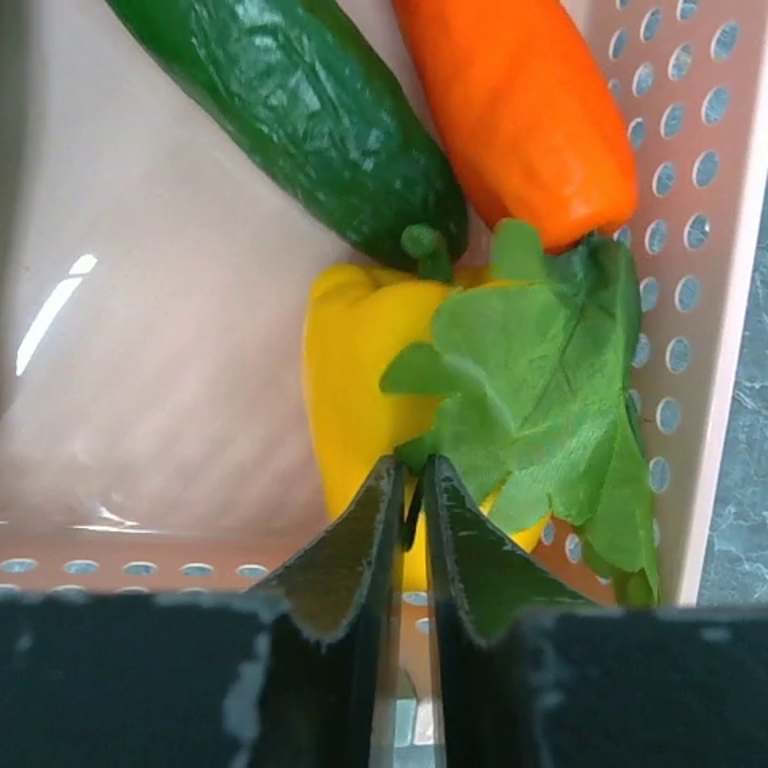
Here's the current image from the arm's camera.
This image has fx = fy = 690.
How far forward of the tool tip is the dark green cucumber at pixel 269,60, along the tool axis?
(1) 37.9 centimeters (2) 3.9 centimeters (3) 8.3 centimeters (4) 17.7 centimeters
3
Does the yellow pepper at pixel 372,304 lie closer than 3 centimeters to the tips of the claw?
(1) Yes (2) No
2
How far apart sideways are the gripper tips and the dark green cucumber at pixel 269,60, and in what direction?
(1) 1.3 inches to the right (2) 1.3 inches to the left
2
